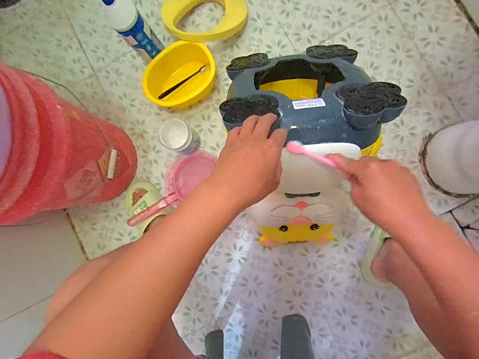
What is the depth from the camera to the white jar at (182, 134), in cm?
64.1
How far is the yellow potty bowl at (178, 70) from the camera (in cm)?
66.7
